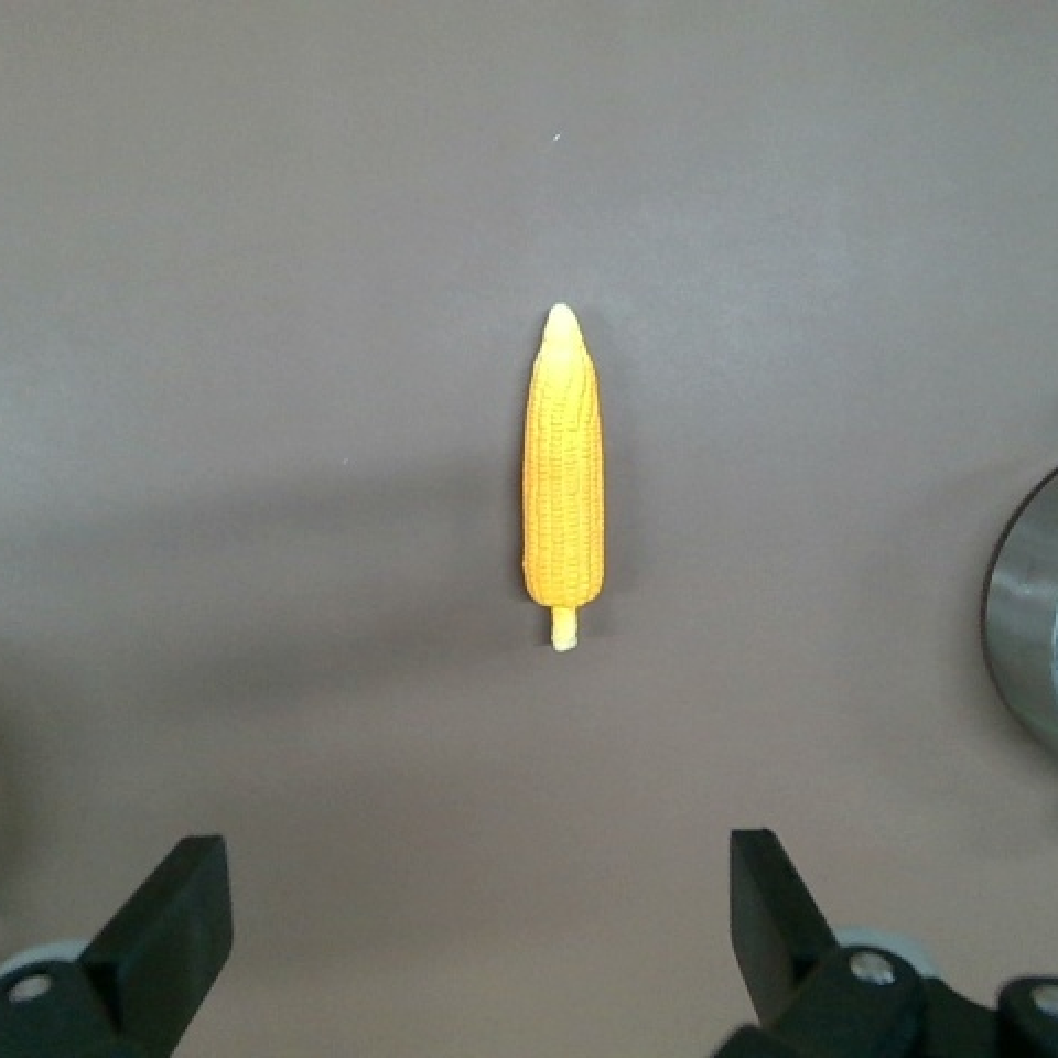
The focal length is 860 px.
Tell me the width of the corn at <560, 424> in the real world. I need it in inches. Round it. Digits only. 2
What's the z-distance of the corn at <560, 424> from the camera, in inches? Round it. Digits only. 20
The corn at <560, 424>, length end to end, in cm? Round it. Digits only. 21
